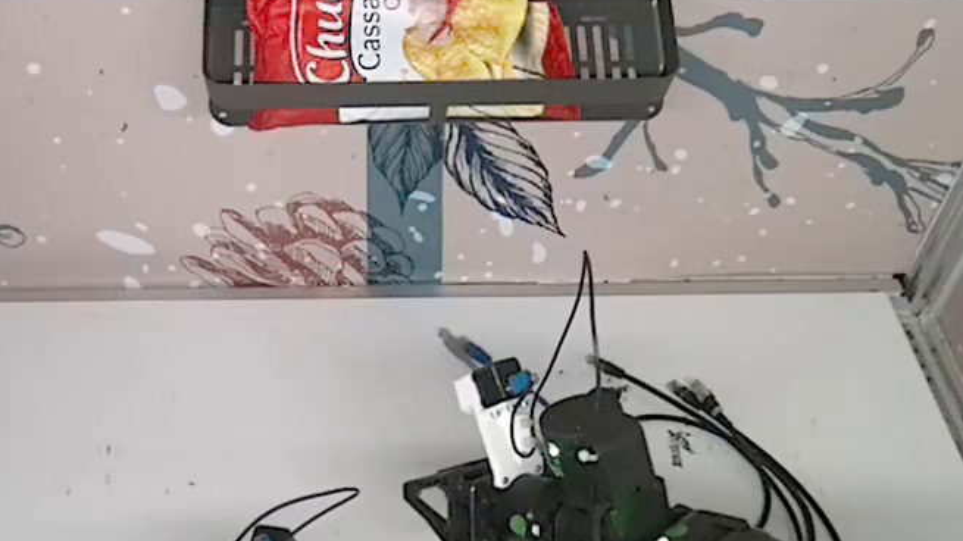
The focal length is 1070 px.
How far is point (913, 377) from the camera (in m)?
1.182
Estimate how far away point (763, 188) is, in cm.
121.1
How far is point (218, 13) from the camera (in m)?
0.952
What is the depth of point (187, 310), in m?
1.283
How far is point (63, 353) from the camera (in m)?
1.202
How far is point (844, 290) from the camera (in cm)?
128.2
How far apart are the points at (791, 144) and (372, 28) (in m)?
0.521
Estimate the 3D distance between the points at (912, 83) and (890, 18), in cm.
8.3
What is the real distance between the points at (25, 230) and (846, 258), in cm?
96.4
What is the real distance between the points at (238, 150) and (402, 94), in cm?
29.9
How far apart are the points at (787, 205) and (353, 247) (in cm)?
49.9
